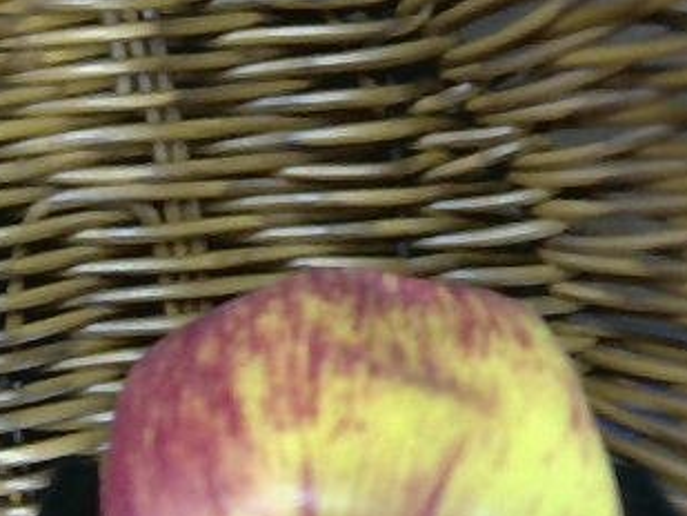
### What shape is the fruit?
It is roundish, with a slightly flattened, bumpy top.

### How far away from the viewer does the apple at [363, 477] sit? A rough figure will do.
11 centimetres

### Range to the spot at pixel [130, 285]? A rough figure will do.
17 centimetres

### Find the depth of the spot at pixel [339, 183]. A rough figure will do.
16 centimetres

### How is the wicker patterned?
Woven, mostly horizontal strands

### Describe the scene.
A fruit that looks like an apple fills the lower part of the view, partly cut off by the bottom edge. Behind it is brown woven wicker, and dark shapes, probably the gripper, show at the lower corners.

